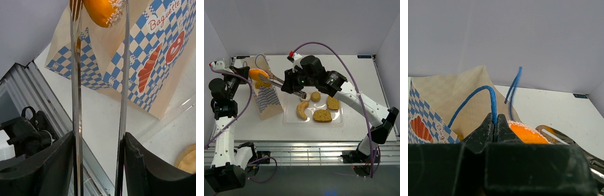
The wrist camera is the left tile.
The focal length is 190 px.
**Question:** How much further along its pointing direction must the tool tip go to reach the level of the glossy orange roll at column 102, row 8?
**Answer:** 77 mm

